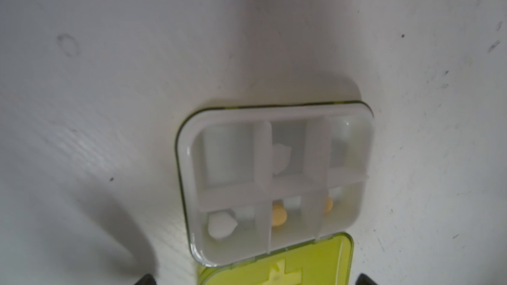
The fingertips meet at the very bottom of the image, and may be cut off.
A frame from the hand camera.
- Say how far the tool tip is from the tan pill at [279, 212].
[A] 1.3 inches
[B] 0.6 inches
[C] 0.1 inches
[D] 0.3 inches
- [A]
- Say how far the tool tip is from the lime-lidded pillbox at [273, 281].
[A] 1.5 inches
[B] 0.9 inches
- [A]
